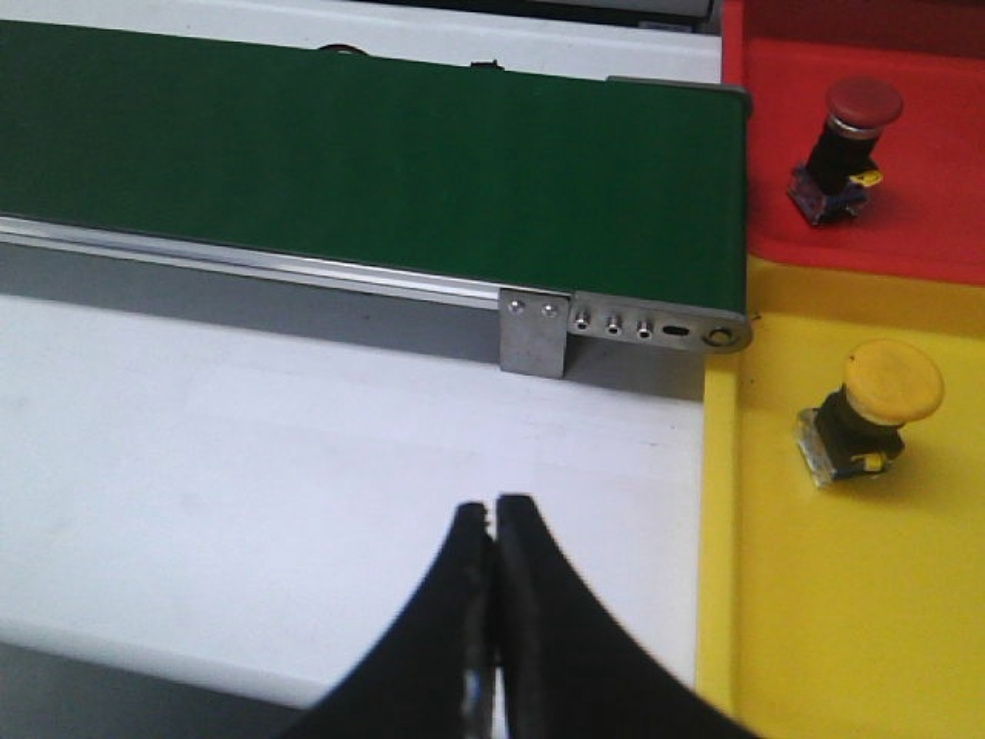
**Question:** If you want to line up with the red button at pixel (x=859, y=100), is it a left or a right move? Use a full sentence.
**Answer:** Horizontally, the red button at pixel (x=859, y=100) is offset from the gripper to the right.

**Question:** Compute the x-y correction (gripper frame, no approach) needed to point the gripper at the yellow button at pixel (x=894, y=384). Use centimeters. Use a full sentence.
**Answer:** Aligning the claw with the yellow button at pixel (x=894, y=384) in the gripper frame takes 15.8cm right and 4.8cm down.

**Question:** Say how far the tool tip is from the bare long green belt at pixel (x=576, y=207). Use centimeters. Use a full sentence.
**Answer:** The gap between the jaw tips and the bare long green belt at pixel (x=576, y=207) is about 27.7cm.

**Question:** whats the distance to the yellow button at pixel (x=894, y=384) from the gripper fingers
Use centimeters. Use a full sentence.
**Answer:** From the end effector fingertips to the yellow button at pixel (x=894, y=384) it is 24.7cm.

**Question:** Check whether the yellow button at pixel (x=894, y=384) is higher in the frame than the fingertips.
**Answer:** Yes.

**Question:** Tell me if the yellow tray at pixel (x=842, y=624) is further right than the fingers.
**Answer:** yes

